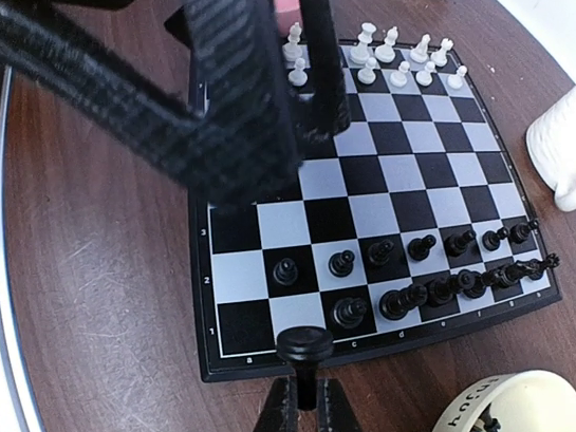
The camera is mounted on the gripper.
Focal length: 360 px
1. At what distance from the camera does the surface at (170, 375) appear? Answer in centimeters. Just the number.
20.3
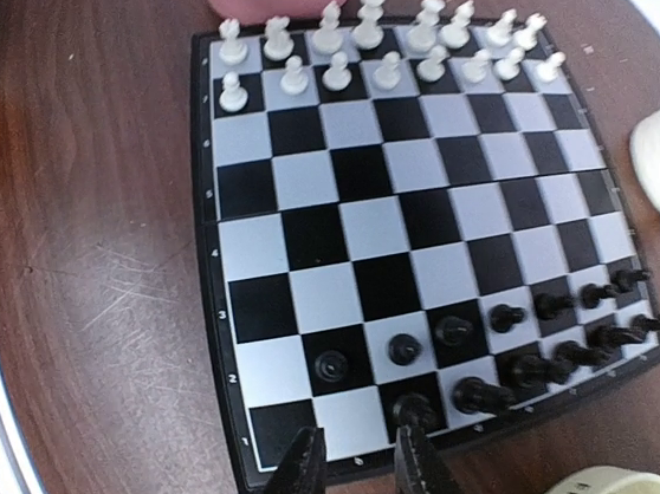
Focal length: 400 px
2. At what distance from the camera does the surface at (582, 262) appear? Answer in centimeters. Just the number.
21.1
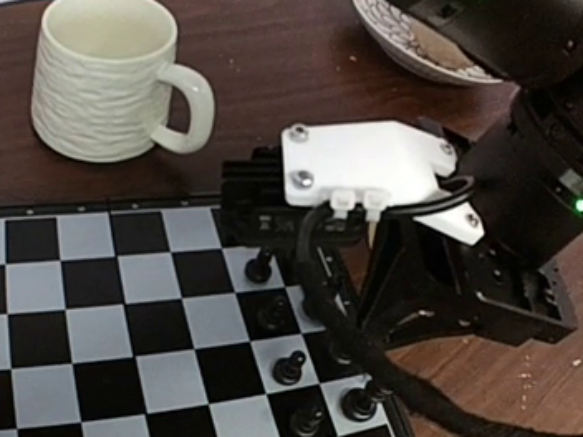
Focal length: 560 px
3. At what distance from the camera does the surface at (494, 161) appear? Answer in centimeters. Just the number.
19.9
